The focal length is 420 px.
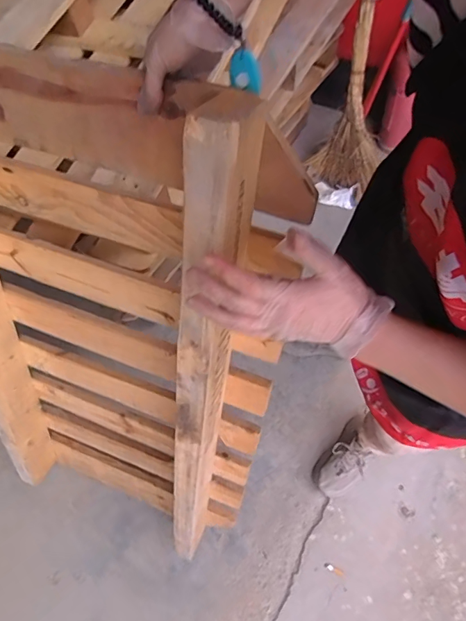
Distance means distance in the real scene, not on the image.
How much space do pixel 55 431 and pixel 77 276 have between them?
59.3 cm

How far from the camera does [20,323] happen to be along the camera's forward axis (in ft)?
2.75

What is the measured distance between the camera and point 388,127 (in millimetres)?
1608

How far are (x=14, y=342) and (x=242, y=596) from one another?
824 mm

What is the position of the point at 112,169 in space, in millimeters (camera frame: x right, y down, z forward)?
(-157, -184, 539)

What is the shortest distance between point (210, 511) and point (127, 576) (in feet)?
0.94

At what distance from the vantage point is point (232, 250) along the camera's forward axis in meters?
0.47

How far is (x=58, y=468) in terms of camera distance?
1.19 metres

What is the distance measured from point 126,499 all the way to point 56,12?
4.026ft

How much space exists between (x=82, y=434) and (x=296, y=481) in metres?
0.58

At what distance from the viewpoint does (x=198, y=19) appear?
0.39m

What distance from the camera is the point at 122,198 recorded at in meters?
0.56

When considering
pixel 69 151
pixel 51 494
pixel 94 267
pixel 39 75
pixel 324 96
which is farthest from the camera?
pixel 324 96

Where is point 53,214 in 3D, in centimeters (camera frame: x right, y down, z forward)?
(-27.1, -14.5, 62.2)

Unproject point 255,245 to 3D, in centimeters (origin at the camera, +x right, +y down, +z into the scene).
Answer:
(2.9, -8.6, 55.2)

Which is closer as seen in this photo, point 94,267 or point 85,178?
point 85,178

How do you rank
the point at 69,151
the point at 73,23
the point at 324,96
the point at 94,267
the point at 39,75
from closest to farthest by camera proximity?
1. the point at 39,75
2. the point at 69,151
3. the point at 94,267
4. the point at 73,23
5. the point at 324,96

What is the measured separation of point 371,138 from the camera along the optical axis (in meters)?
1.49

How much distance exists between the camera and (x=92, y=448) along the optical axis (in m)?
1.08

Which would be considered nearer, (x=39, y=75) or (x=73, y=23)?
(x=39, y=75)

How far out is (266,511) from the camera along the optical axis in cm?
113.3

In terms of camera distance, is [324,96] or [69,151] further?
[324,96]

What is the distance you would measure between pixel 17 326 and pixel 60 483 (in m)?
0.56
